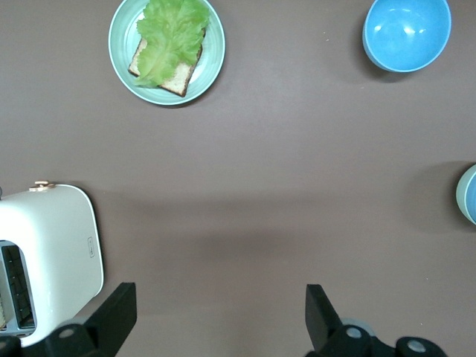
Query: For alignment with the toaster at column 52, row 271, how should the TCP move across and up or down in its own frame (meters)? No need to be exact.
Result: Shift 0.27 meters to the left and 0.09 meters down.
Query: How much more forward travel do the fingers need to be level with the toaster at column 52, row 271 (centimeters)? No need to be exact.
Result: Roughly 25 centimeters.
